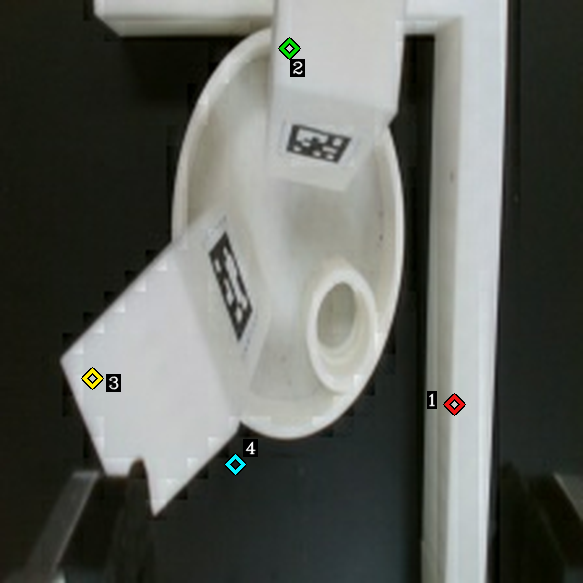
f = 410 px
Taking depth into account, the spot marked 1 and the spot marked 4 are 11.0 centimetres apart.
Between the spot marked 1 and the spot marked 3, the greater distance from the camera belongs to the spot marked 1.
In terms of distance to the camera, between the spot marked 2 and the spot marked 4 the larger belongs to the spot marked 4.
